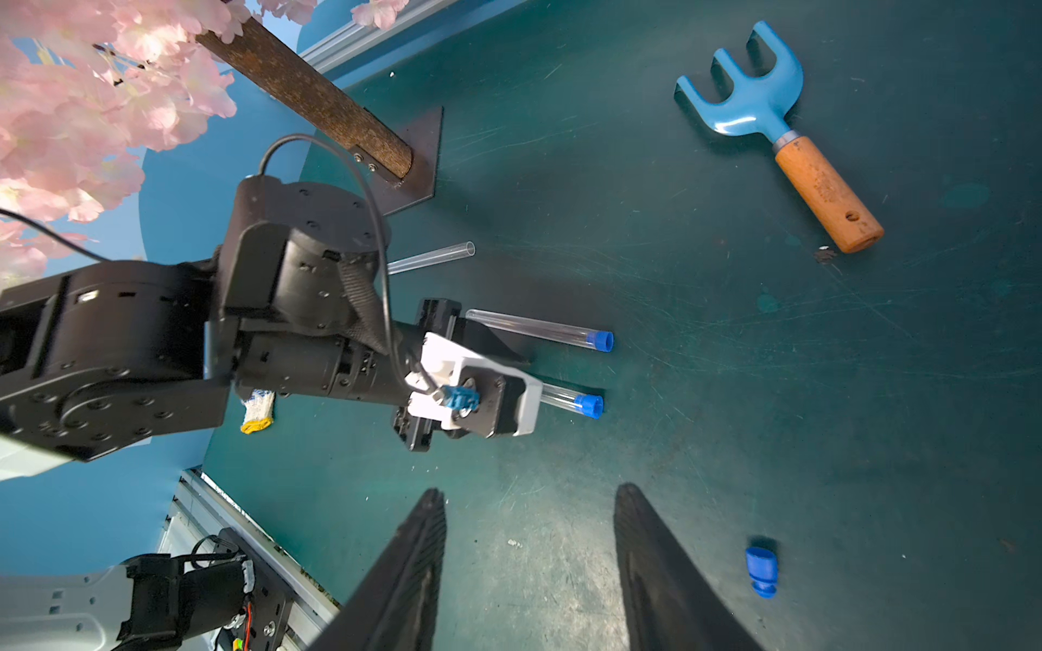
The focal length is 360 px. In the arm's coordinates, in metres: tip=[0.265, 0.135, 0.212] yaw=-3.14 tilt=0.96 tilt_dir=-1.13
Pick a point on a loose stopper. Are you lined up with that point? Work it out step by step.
Loose stopper: at (762, 570)
Spot straight below the gripper: (669, 480)
Offset right in the image: about 0.047 m
Offset up in the image: about -0.042 m
Image right, in the arm's axes = (cos(yaw), sin(yaw)) = (cos(-3.14), sin(-3.14)) = (-1.000, -0.002)
Image up, in the arm's axes = (-sin(yaw), cos(yaw)) = (0.002, -1.000)
Move = offset right * image right + offset up * image up = 0.047 * (-1.000, -0.002) + (-0.042) * (0.002, -1.000) = (-0.047, 0.042) m
Goal = tip + move = (0.265, 0.135) + (-0.047, 0.042) = (0.218, 0.177) m
Length of the move = sqrt((-0.047)^2 + 0.042^2) = 0.063 m
Lined up (within 0.02 m)? 0.063 >= 0.02, so no
